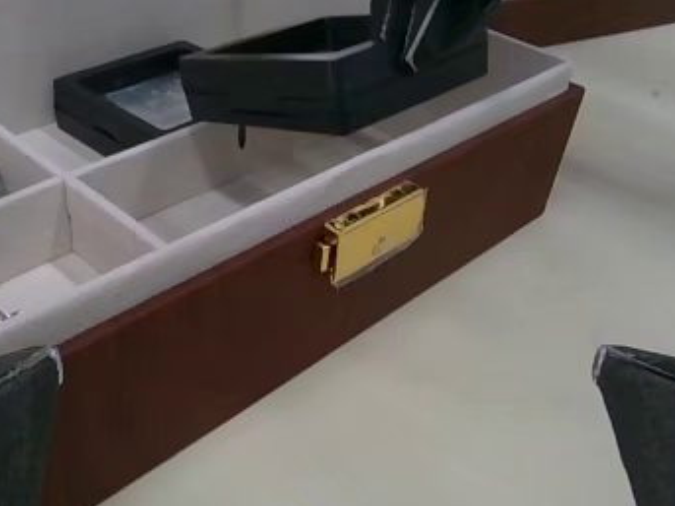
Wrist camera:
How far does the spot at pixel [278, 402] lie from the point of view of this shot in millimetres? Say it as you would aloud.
two hundred three millimetres
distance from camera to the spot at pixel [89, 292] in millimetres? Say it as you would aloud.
one hundred forty-five millimetres
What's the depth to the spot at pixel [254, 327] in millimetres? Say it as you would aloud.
one hundred eighty-five millimetres
